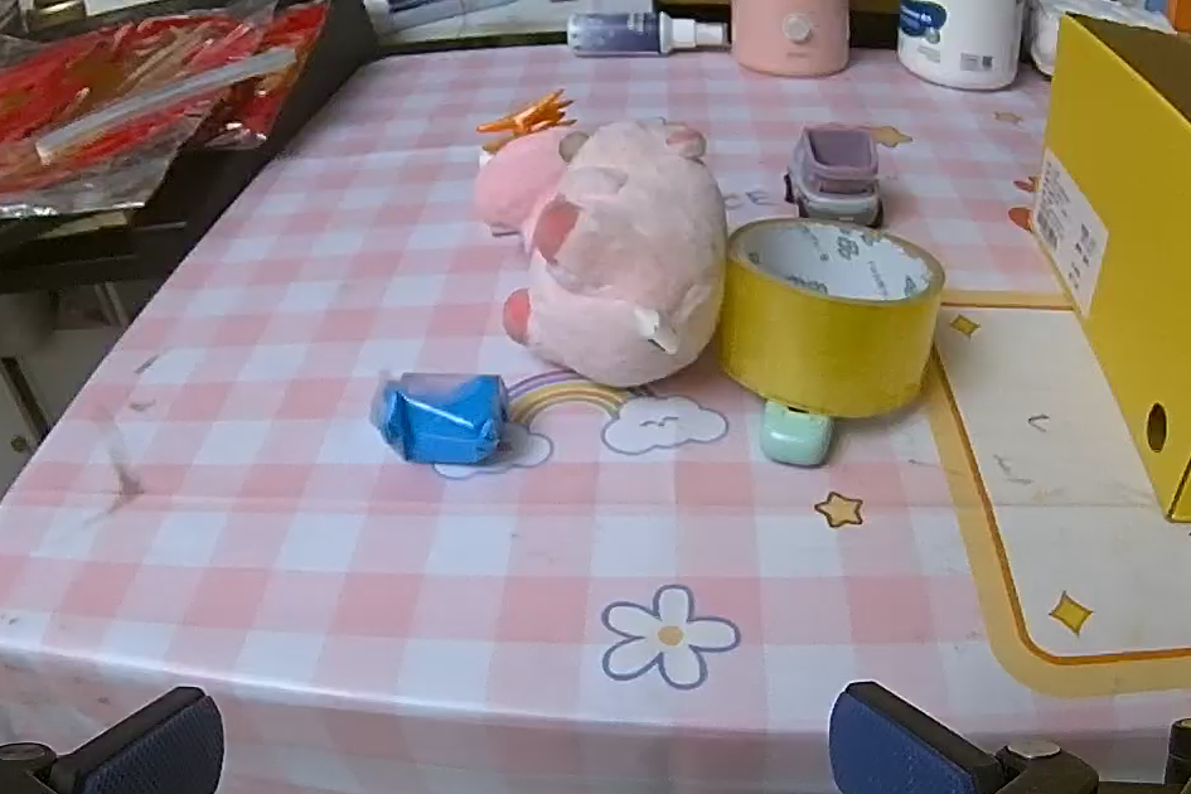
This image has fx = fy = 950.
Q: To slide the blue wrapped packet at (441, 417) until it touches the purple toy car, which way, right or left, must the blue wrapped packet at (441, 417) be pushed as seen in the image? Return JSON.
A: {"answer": "right"}
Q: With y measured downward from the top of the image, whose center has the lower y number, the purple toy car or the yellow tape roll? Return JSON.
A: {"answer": "the purple toy car"}
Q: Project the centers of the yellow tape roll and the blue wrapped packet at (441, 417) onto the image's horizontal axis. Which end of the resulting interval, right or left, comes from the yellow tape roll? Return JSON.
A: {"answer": "right"}
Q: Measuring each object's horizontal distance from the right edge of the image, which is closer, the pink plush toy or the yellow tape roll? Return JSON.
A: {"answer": "the yellow tape roll"}
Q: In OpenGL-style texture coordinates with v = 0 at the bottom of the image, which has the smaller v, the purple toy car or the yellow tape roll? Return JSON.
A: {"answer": "the yellow tape roll"}
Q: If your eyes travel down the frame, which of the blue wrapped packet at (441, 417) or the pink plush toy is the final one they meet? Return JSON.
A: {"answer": "the blue wrapped packet"}
